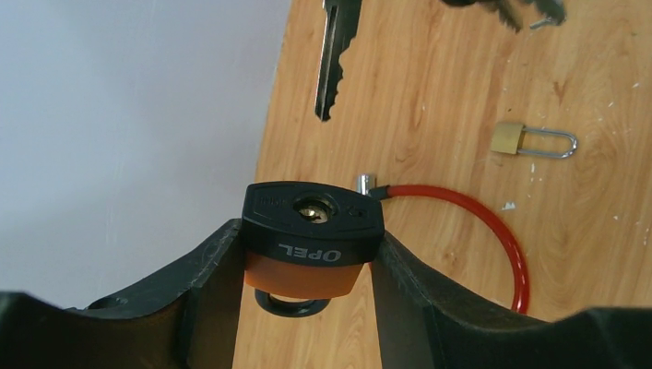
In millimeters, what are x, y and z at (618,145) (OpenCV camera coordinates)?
(240, -32, 333)

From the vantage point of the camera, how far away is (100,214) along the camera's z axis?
593 mm

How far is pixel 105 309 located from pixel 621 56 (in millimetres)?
417

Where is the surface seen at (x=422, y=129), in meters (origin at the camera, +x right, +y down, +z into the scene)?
(0.115, -0.066, 0.482)

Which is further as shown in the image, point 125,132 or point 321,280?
point 125,132

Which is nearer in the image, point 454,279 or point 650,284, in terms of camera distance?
point 650,284

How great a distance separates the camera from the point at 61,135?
545 millimetres

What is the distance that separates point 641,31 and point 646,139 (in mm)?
91

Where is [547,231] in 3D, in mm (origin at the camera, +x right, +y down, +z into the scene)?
(199, 42, 364)

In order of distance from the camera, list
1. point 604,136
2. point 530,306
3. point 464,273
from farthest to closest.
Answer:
point 464,273
point 530,306
point 604,136

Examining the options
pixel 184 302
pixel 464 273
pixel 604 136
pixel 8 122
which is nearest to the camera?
pixel 184 302

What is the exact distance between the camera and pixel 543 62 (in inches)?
15.24

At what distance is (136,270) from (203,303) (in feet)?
2.098

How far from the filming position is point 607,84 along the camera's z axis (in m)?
0.345

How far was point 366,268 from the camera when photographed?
20.36 inches

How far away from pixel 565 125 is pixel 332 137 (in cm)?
31.6

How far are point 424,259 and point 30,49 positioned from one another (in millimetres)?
570

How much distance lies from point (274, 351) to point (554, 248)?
448 millimetres

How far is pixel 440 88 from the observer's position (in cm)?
47.1

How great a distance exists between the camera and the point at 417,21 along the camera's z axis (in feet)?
1.677

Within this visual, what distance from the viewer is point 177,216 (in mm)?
673

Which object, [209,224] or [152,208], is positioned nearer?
[152,208]

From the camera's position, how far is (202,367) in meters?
0.083
